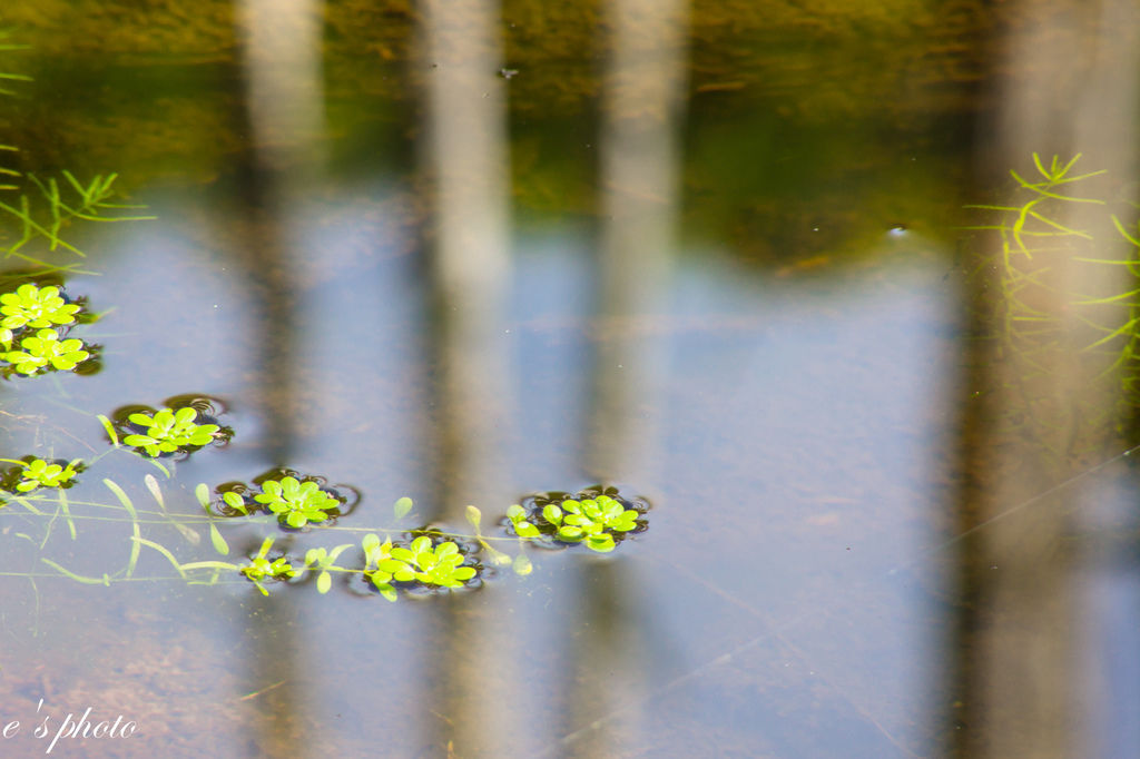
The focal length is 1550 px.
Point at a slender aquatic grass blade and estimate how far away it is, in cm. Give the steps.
Position in the image: (134, 524)
Endpoints: (109, 480), (134, 573)
Size in the image = sqrt((134 - 109)^2 + (573 - 480)^2) = 96 px
Actual size: about 2.0 cm
Depth = focal length * actual size / size in the image = 1550 * 2.0 / 96 = 32.3 cm
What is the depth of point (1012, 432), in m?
0.343
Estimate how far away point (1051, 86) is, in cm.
43.8
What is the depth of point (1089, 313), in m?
0.373
